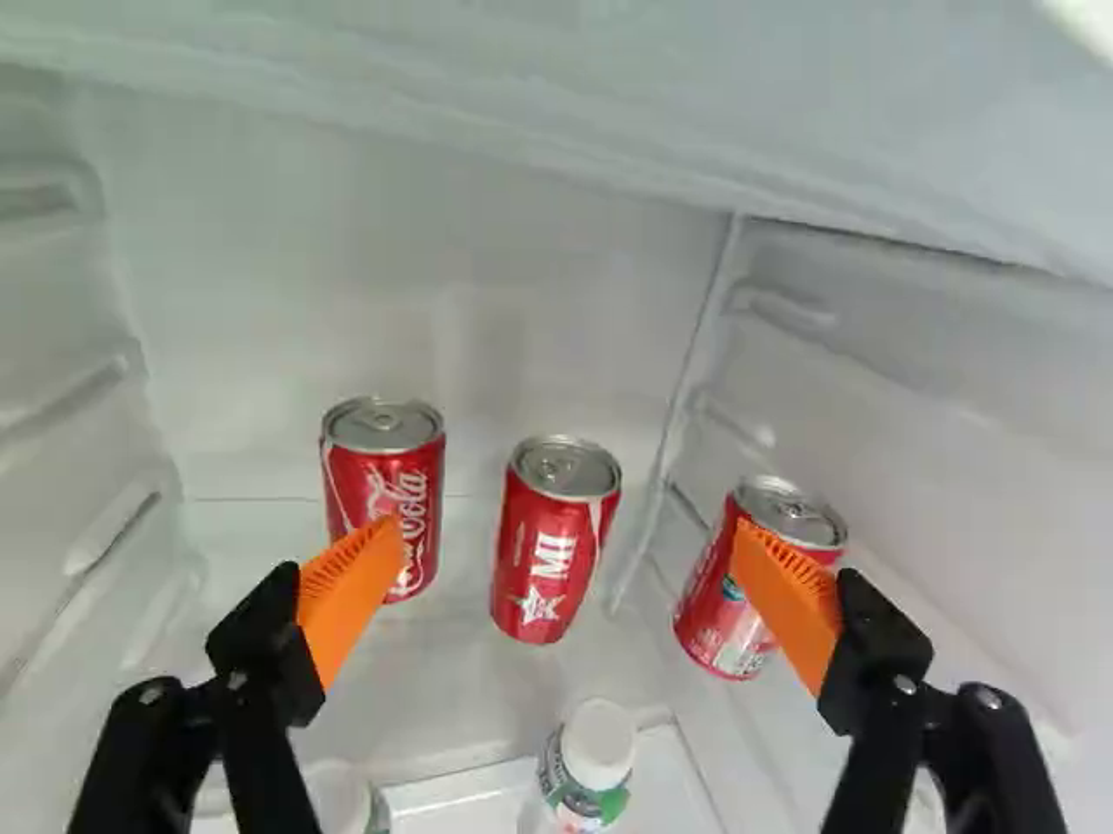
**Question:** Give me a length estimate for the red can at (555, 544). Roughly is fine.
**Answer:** Somewhere around 11 cm.

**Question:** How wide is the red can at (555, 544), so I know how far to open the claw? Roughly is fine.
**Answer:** I'd say 5 cm.

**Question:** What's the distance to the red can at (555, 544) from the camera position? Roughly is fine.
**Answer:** That's 19 cm.

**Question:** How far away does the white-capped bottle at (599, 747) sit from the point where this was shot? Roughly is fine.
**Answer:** That's 22 cm.

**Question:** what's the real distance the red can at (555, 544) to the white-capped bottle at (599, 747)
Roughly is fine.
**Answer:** 12 cm or so.

